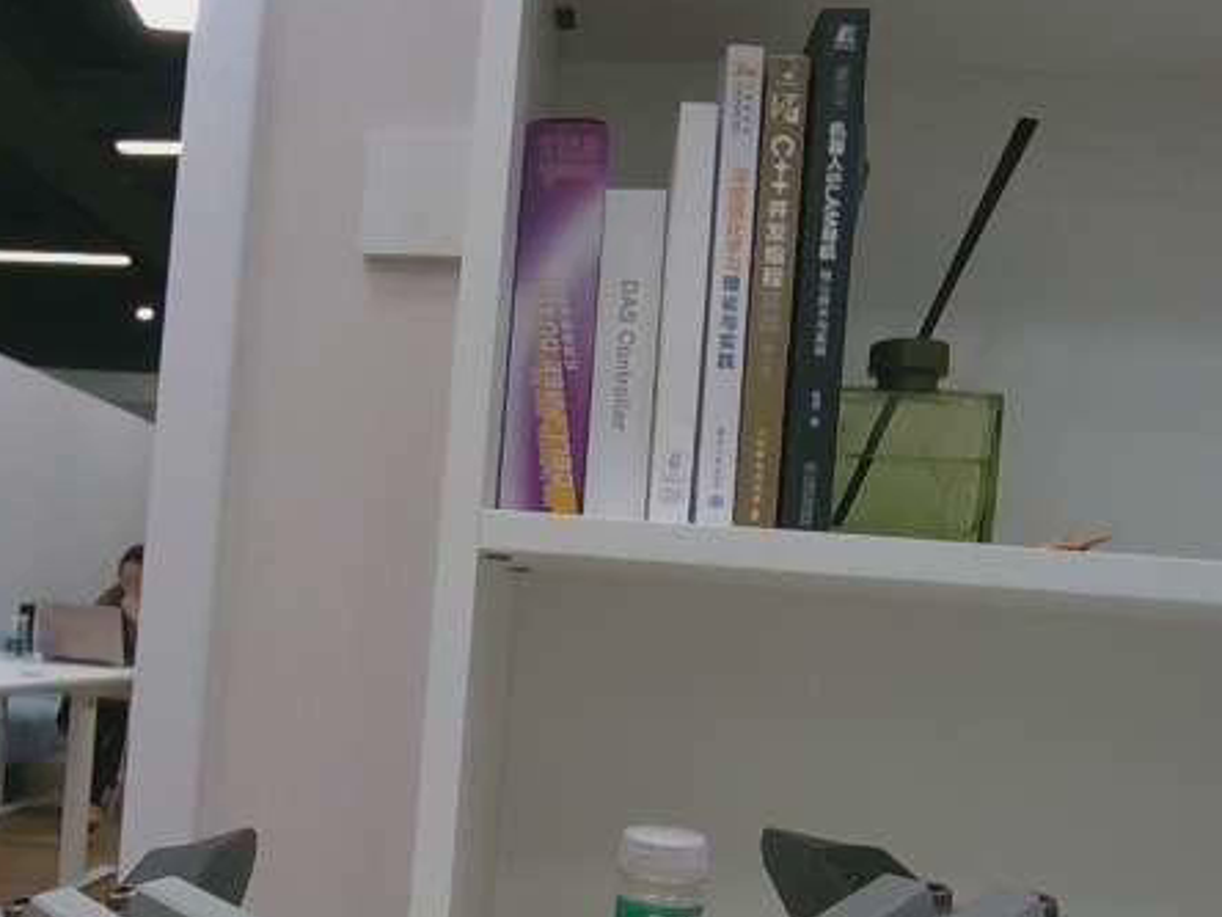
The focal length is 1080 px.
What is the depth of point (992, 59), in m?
0.668
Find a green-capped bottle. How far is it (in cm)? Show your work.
Location: (659, 885)
Edge pixels: (620, 885), (705, 885)
Apparent size = 705 − 620 = 85 px
Real size ≈ 3.8 cm
Distance = focal length × real size / apparent size = 1080 × 3.8 / 85 = 48.3 cm
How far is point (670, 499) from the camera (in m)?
0.523
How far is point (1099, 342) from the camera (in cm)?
67.2
